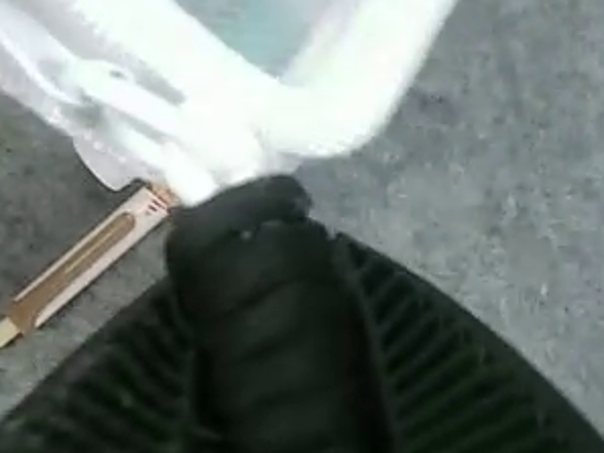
Q1. does the surface at (76, 232) sit closer to the lens than the surface at (393, 376) does
Answer yes or no.
A1. no

Q2. Is the surface at (460, 82) or is the surface at (444, 391) the farther one from the camera?
A2. the surface at (460, 82)

Q3. How far does the camera sit from the surface at (570, 161), in inches?
A3. 10.7 in

Q4. What's the 3D distance the surface at (76, 232) to the surface at (393, 376), in inches?
A4. 7.4 in

